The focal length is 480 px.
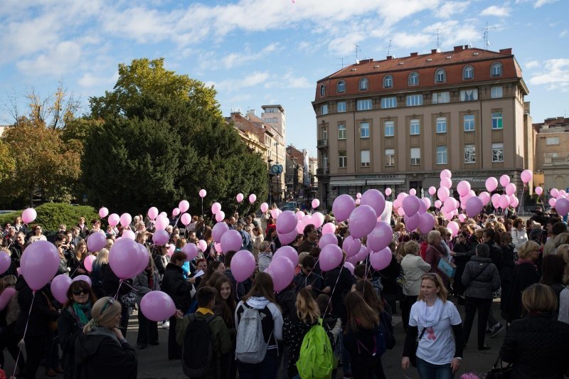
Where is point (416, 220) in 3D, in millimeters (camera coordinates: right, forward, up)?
(2699, 9898, -626)

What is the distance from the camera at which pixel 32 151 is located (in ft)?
110

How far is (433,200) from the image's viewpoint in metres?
43.9

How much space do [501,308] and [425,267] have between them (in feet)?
4.77

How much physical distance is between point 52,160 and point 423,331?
109ft

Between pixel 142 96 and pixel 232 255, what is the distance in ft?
72.6

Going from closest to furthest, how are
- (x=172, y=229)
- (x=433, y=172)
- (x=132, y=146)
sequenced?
(x=172, y=229), (x=132, y=146), (x=433, y=172)

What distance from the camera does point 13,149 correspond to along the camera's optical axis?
1313 inches

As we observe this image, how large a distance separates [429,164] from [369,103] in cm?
870

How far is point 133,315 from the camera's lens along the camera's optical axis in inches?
386

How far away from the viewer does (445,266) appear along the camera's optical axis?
838 centimetres

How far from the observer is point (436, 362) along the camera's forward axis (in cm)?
420

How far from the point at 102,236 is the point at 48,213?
41.0 feet

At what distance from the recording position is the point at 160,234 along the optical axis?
9.00m

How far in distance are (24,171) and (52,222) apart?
53.5 feet

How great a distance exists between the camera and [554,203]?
15242 millimetres

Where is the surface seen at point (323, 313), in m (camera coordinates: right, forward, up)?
(0.43, 5.36, -1.38)

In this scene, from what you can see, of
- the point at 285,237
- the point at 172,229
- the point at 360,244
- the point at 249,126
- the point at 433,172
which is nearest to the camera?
the point at 360,244

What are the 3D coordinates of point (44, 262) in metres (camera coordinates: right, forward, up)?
(-2.65, 5.34, -0.80)

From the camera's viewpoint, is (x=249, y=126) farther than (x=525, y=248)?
Yes

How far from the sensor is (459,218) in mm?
14055

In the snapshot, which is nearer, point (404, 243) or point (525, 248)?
point (525, 248)
